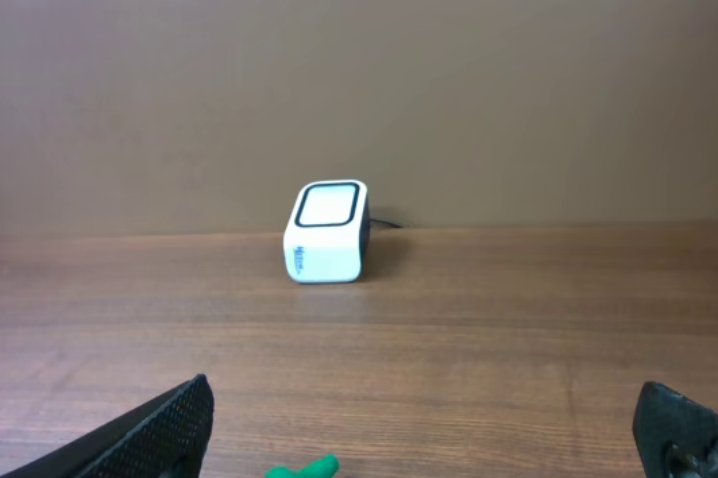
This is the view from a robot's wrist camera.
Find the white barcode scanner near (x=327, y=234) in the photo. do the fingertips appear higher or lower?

Lower.

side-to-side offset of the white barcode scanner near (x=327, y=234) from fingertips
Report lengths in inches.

Left by 4.4 inches.

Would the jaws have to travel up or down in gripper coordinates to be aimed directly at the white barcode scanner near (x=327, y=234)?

Down.

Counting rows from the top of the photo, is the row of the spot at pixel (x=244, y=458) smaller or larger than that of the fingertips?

Larger.

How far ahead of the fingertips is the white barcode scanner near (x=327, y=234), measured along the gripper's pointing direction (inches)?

About 15.1 inches.

